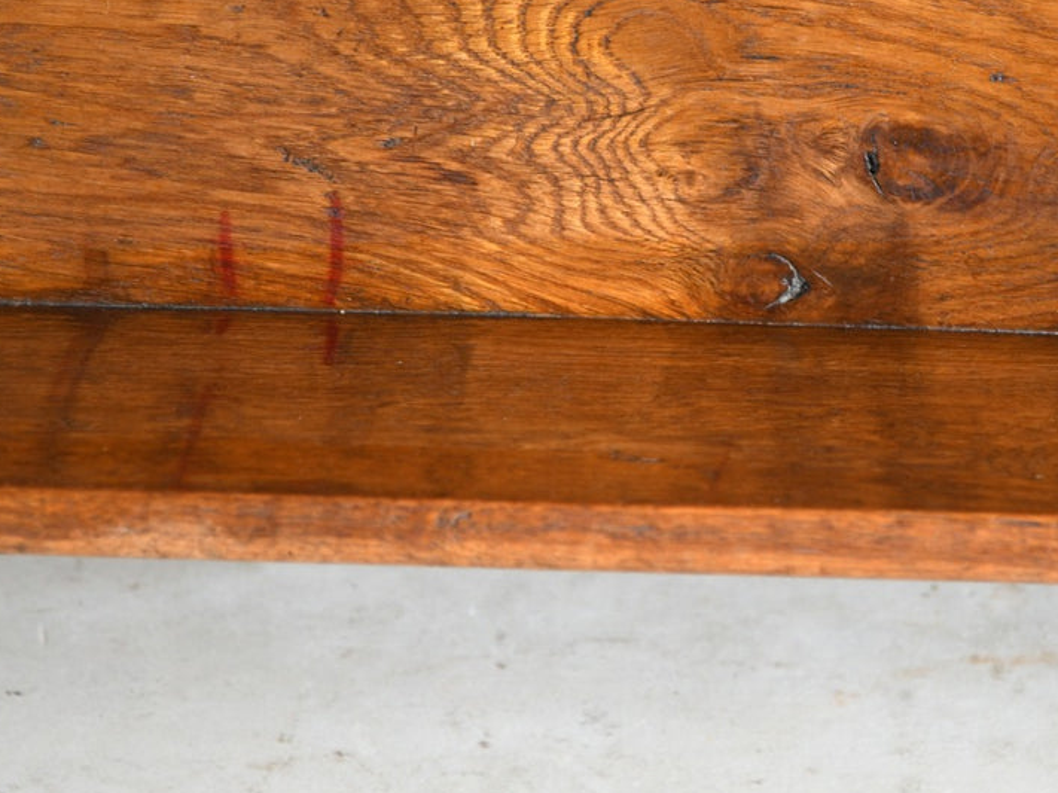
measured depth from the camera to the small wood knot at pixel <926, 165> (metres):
0.463
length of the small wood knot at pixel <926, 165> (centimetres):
3.1
